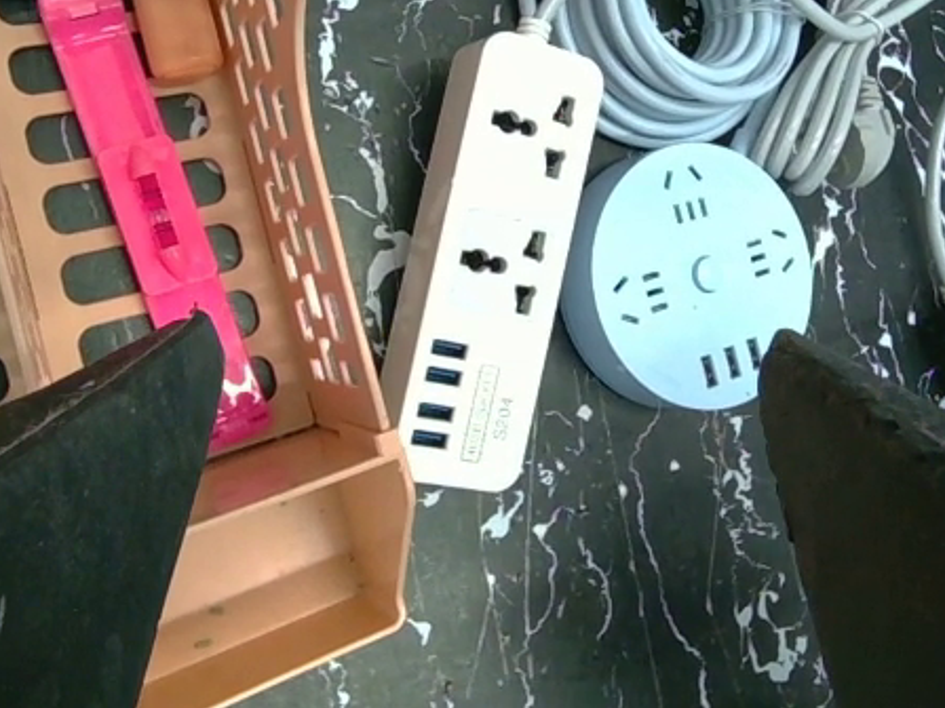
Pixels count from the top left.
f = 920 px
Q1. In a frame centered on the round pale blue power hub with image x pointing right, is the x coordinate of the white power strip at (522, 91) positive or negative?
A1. negative

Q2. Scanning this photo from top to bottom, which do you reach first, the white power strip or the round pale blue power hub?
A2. the white power strip

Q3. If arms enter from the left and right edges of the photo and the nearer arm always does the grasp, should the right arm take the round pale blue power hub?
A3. yes

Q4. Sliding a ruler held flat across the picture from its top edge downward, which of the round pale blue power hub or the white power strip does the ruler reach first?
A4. the white power strip

